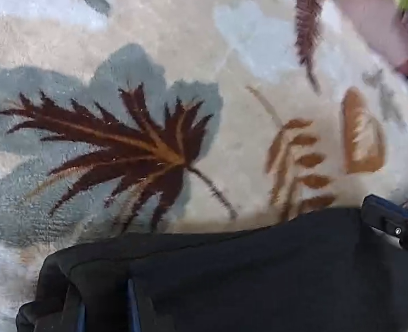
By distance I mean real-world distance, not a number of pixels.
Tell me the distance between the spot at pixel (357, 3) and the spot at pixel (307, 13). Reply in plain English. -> Best guess: 5.7 inches.
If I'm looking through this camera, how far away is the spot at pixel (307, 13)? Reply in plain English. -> Estimated at 16.3 inches.
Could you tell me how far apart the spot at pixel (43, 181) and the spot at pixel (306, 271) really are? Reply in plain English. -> Approximately 6.6 inches.
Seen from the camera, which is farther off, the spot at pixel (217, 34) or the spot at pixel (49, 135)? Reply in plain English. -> Looks like the spot at pixel (217, 34).
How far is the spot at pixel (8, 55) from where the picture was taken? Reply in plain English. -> The depth is 5.7 inches.
